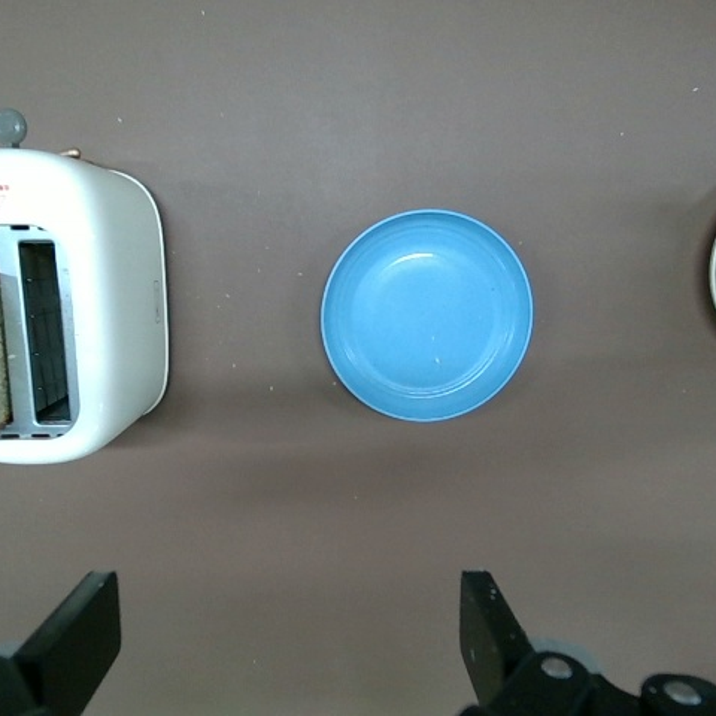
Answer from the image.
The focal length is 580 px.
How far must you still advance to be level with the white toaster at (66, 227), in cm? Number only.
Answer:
23.4
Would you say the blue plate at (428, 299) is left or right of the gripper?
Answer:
right
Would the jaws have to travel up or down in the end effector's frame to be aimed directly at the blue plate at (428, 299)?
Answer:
up
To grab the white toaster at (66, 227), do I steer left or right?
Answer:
left
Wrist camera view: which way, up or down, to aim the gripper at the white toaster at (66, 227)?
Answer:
up
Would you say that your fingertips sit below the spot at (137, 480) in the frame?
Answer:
yes
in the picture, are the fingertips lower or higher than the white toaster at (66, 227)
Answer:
lower
